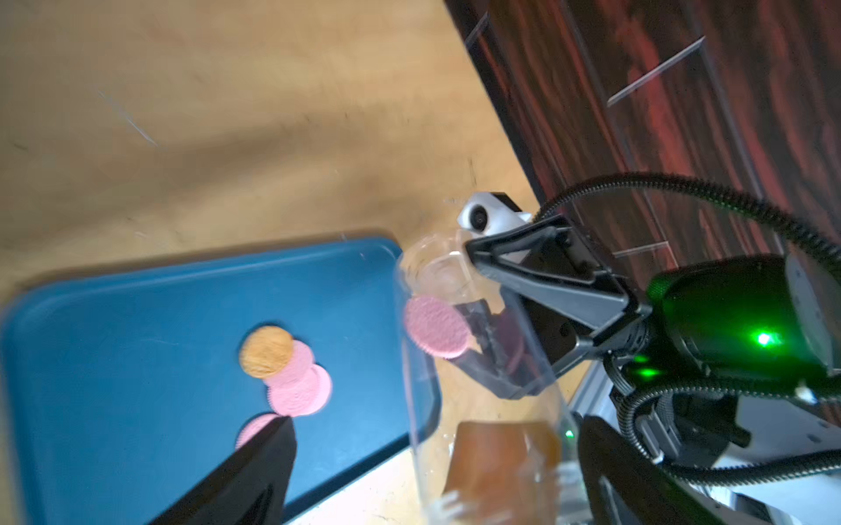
To slide the tan round toward the centre of the photo, which side of it should you push on, left or right? left
Would a small move of the gripper to the camera's right take it farther from the pink disc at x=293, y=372? yes
If I rotate the picture 90 degrees clockwise, is the gripper above or below the pink disc? below
